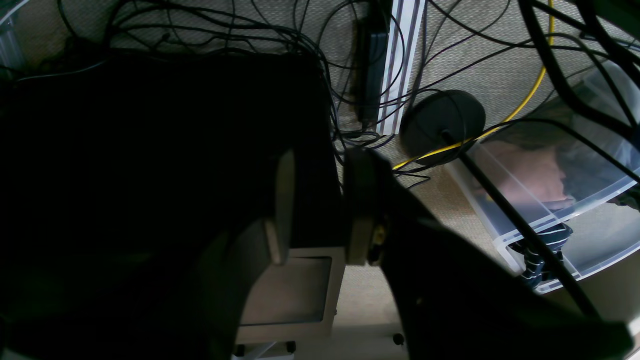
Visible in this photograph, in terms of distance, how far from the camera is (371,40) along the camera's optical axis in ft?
1.648

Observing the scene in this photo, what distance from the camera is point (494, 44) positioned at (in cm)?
58.1

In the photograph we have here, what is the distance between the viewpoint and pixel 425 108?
646 mm

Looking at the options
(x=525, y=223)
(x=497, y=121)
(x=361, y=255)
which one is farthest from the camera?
(x=497, y=121)

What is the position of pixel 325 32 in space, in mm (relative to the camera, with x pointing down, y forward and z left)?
(-294, 531, 0)

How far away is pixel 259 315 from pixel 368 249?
0.286m

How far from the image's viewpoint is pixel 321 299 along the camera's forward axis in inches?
11.97

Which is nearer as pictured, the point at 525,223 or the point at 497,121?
the point at 525,223

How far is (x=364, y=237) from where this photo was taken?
9.1cm

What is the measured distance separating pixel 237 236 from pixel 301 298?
254mm

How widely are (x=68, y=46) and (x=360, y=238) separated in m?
0.741

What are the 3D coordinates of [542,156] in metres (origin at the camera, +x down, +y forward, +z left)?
(-0.065, 0.668, -0.539)

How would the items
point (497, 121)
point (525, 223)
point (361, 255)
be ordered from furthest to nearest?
point (497, 121), point (525, 223), point (361, 255)

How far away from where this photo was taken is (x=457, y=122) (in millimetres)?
671

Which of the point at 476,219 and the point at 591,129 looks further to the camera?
the point at 476,219

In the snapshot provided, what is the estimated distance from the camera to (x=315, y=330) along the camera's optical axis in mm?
352

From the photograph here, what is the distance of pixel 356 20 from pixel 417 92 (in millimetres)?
214

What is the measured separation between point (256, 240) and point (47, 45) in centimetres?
75.0

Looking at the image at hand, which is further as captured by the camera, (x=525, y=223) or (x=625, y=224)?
(x=625, y=224)

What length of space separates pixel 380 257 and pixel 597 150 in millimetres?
769

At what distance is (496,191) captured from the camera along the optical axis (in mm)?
545

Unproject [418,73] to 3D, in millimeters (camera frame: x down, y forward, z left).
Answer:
(-242, 602, -207)

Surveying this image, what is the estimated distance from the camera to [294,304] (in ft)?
1.021
